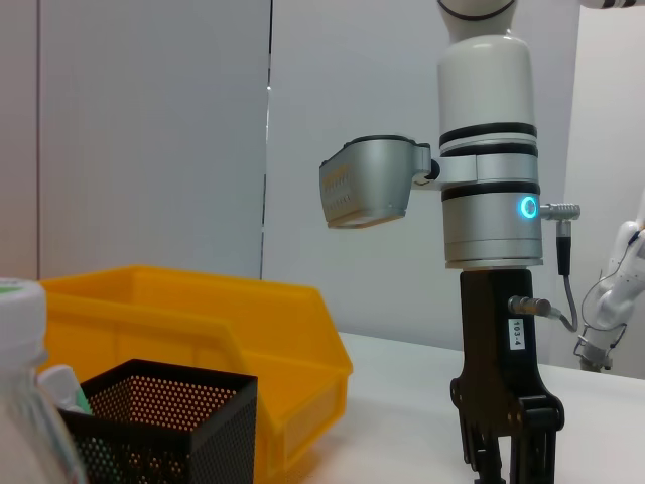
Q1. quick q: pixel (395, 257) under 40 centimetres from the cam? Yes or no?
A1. no

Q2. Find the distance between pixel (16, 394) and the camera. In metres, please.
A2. 0.153

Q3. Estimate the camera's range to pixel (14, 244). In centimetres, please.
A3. 50.1

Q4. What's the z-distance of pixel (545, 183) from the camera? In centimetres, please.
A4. 77.7

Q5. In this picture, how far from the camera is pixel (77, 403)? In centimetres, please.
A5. 26.4

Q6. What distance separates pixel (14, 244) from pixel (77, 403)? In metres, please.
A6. 0.284

